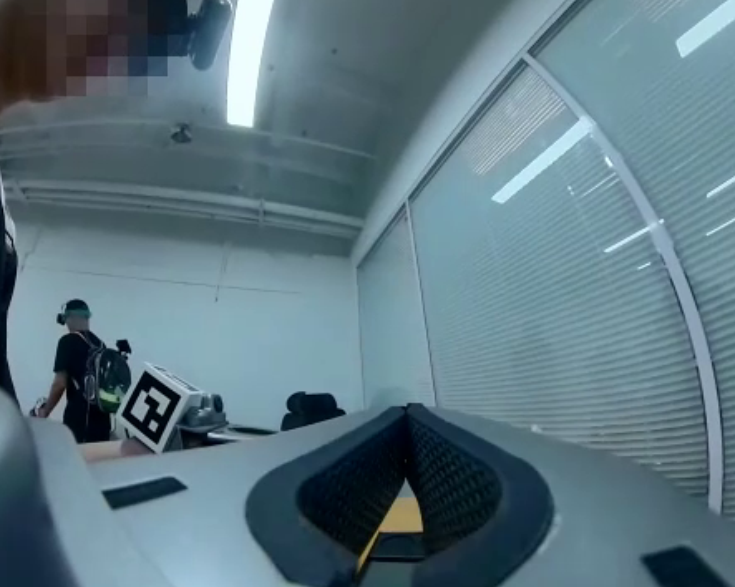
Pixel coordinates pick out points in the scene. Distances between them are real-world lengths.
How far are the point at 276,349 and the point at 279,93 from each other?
233.6cm

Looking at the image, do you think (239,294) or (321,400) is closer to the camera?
(321,400)

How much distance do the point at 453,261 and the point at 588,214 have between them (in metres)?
0.643

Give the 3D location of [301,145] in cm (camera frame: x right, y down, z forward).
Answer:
(-71.1, -149.4, 232.2)

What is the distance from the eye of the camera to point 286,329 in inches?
90.19

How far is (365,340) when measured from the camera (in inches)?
85.07

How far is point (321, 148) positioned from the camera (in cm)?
235.1

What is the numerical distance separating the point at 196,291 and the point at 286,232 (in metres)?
1.074

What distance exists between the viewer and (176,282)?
7.107 feet

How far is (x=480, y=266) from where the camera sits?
3.195 ft

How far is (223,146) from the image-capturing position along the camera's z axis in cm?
219.1

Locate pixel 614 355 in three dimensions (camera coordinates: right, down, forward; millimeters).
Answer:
(637, 175, 462)

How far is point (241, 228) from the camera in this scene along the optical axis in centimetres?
254.9

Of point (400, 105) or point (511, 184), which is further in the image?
point (400, 105)

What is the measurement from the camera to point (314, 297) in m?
2.468

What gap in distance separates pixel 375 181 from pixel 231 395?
7.358ft

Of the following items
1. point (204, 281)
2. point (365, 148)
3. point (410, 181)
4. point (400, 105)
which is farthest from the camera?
point (365, 148)
